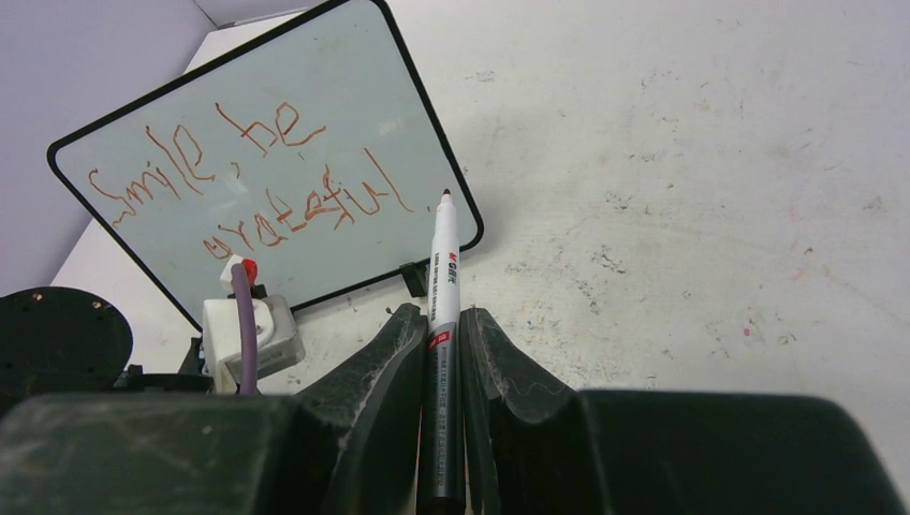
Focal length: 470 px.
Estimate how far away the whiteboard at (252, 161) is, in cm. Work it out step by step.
Real size ≈ 21.0 cm
Endpoints: (209, 63), (315, 301)
Size in the image = √((315 - 209)² + (301 - 63)²) = 261 px
Depth = focal length · real size / size in the image = 470 · 21.0 / 261 = 37.8 cm
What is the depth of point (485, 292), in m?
0.40
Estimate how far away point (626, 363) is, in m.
0.33
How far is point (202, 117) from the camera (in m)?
0.34
